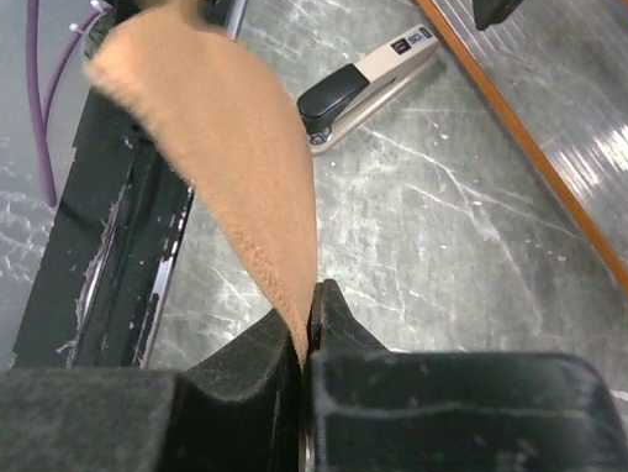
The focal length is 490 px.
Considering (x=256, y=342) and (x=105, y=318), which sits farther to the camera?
(x=105, y=318)

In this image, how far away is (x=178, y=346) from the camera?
41.3cm

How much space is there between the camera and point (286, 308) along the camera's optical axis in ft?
0.329

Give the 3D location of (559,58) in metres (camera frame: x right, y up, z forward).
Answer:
(0.227, 0.164, 0.434)

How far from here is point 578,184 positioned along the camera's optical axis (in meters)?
0.407

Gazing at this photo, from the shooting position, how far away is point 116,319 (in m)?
0.422

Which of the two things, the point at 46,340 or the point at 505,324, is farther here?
the point at 46,340

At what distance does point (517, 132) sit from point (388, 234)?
0.138 m

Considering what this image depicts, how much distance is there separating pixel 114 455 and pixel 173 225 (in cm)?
42.1

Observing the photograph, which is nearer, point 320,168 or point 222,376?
point 222,376

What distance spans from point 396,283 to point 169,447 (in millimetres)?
382

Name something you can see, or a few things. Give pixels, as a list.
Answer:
- filter (214,146)

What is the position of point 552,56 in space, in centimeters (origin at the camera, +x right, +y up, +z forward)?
(22.1, 16.7, 43.5)

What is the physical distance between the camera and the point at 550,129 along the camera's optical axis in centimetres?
42.0

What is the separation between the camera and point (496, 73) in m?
0.436

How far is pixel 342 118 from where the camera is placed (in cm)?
42.4

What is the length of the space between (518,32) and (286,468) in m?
0.479

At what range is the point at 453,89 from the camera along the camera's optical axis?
438 mm
